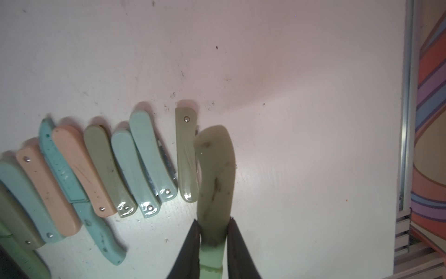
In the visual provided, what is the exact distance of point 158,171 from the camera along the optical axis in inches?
6.67

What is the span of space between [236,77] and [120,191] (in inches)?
6.57

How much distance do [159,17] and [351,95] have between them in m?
0.218

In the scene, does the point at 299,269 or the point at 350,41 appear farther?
the point at 299,269

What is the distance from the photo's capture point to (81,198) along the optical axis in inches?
6.63

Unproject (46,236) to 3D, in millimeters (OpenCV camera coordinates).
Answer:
(-189, 100, 173)

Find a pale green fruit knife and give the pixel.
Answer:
(214, 169)

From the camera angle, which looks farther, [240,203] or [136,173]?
[240,203]

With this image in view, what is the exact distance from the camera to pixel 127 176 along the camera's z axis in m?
0.166

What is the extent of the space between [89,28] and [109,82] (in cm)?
4.5

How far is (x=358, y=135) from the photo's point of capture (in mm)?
191

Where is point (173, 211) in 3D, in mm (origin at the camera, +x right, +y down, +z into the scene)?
(-53, 81, 190)

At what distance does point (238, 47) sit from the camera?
15.6 cm

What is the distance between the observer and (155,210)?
7.07 inches

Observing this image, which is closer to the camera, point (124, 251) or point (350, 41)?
point (350, 41)

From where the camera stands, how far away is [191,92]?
0.160 meters

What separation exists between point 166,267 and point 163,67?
23.2 centimetres

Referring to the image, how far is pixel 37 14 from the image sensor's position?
0.136m
